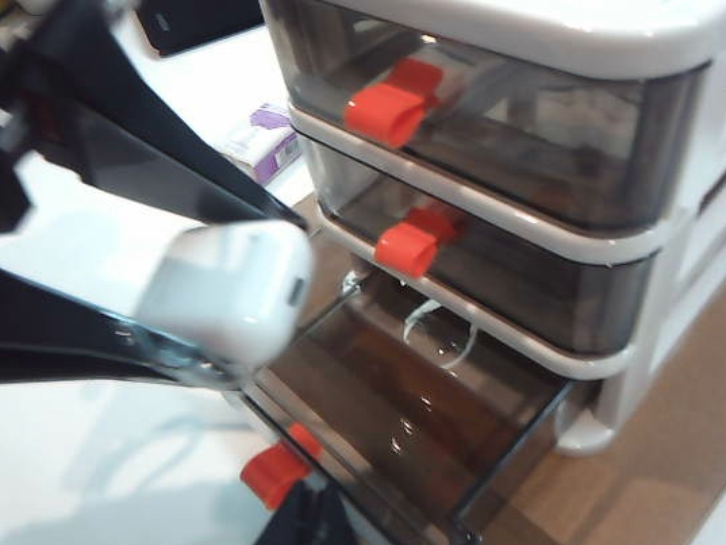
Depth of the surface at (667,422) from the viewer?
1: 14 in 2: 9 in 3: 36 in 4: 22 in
2
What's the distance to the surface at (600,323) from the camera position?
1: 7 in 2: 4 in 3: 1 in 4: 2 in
1
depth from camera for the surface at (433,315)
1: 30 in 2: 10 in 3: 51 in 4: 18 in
2
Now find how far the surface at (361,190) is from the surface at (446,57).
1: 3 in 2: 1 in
1
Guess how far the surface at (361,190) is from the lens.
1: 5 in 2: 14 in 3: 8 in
3
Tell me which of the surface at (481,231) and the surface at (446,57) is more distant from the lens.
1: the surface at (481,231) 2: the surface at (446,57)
1
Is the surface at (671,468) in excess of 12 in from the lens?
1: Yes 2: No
2
